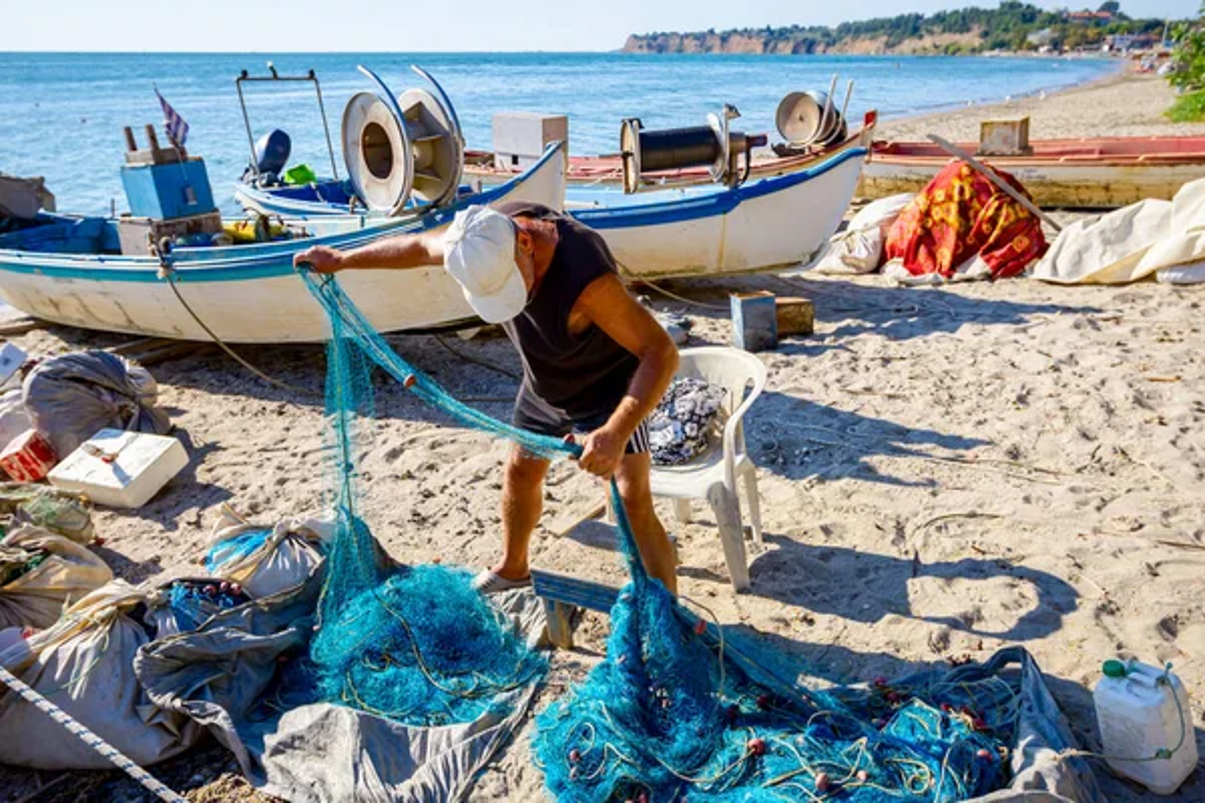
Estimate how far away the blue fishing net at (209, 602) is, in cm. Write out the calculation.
Endpoints: (165, 601), (249, 601)
Real span ≈ 33.8 cm
Span in pixels = 249 − 165 = 84 px
Focal length ≈ 900 px
Distance from the camera = focal length × real span ÷ span in pixels = 900 × 33.8 ÷ 84 = 362.1 cm
